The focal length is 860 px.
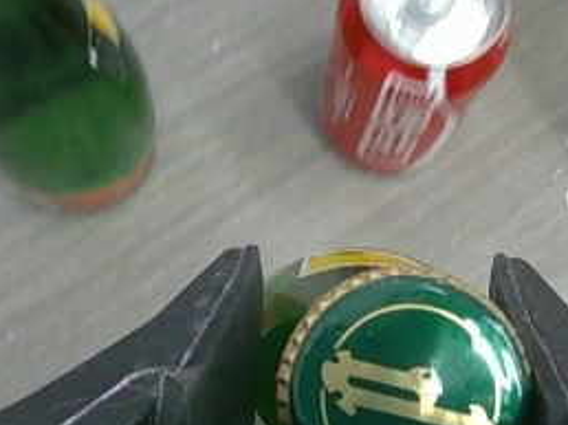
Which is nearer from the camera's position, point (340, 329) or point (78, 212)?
point (340, 329)

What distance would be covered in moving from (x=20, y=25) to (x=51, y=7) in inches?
0.43

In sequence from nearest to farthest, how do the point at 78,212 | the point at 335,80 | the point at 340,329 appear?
the point at 340,329, the point at 335,80, the point at 78,212

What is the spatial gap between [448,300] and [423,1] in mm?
210

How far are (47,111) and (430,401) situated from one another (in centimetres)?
22.1

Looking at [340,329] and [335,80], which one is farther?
[335,80]

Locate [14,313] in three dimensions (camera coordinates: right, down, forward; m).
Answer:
(-0.112, 0.042, 0.378)

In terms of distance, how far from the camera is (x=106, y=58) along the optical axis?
0.294 metres

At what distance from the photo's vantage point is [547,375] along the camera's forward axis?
0.301ft

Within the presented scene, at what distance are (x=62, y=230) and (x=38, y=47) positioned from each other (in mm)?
134

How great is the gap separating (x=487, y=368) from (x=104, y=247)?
0.301 metres

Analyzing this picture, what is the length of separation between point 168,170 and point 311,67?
0.084 m

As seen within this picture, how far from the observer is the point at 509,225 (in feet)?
1.298

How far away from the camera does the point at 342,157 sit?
1.317 feet

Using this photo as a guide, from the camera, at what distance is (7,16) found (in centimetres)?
25.2

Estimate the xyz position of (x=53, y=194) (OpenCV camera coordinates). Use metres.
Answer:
(-0.089, -0.007, 0.349)

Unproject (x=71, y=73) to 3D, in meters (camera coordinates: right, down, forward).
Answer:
(-0.067, -0.045, 0.284)

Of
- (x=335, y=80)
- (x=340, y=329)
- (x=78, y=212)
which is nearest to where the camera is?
(x=340, y=329)

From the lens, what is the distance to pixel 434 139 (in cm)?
35.2

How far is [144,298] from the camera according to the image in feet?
1.251

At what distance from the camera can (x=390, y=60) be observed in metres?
0.297

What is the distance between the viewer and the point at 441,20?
29.6cm

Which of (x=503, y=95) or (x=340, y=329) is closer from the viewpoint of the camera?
(x=340, y=329)
